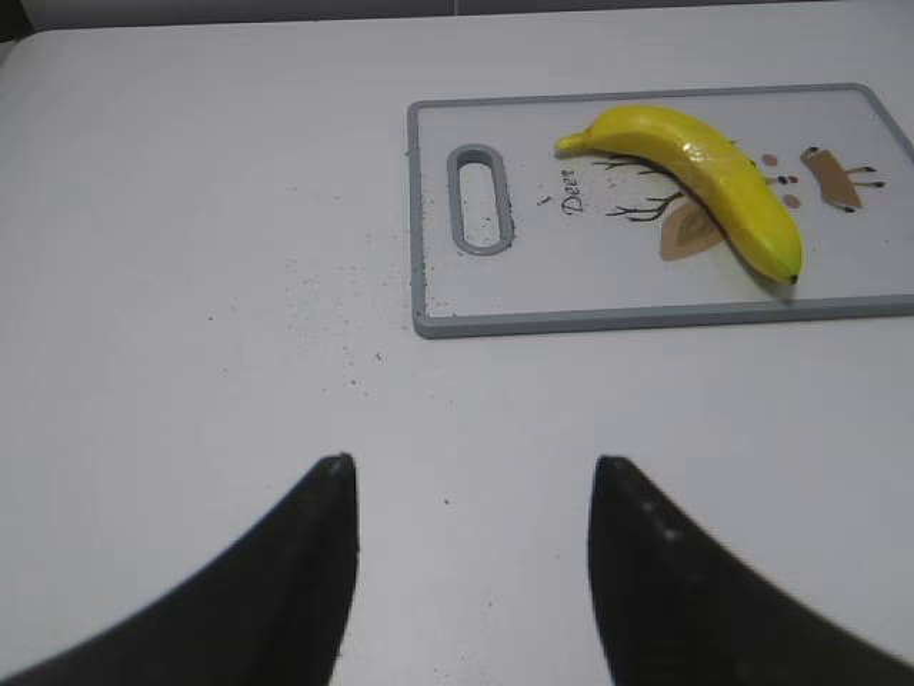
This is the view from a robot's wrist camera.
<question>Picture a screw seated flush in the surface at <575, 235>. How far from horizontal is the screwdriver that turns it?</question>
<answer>89°.</answer>
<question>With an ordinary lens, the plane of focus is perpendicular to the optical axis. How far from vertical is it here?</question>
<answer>53°.</answer>
